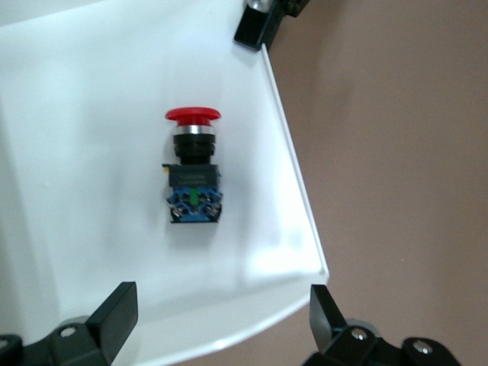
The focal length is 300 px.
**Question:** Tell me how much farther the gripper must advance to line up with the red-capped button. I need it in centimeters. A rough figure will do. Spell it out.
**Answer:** Six centimetres.

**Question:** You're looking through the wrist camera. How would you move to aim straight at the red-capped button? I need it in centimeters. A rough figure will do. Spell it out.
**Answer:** Left: three centimetres / up: ten centimetres.

